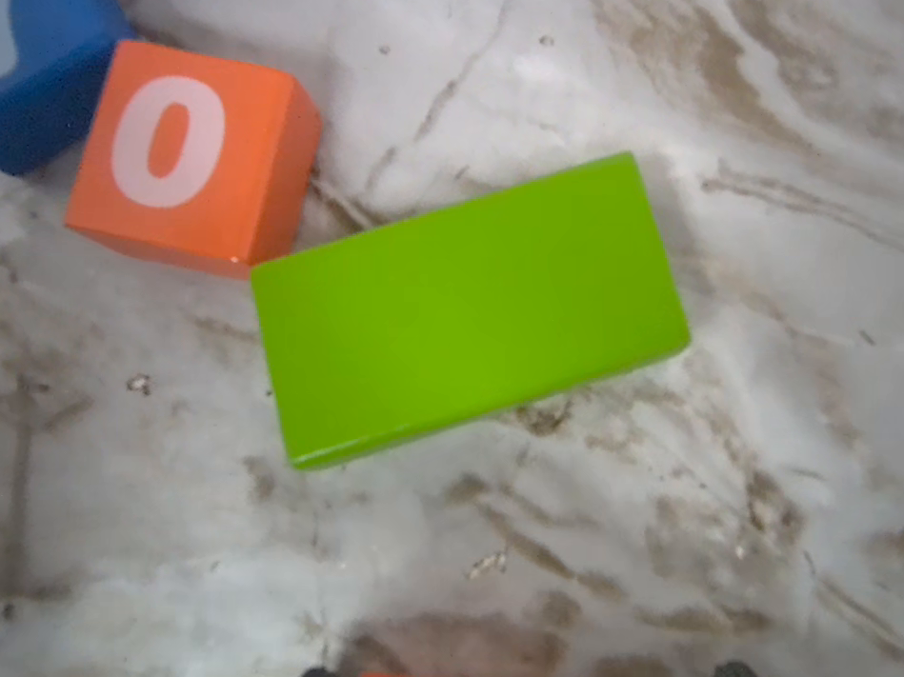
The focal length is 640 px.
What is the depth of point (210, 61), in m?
0.100
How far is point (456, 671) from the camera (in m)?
0.099
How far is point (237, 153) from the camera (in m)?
0.097
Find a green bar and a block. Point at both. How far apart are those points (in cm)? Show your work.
Green bar: at (468, 309), depth: about 9.3 cm
Block: at (4, 20), depth: about 10.1 cm
Offset in the image plane: about 8.6 cm
Depth offset = 10.1 - 9.3 = 0.8 cm
Straight-line distance = sqrt(offset in the image plane^2 + depth offset^2) = sqrt(8.6^2 + 0.8^2) = 8.6 cm
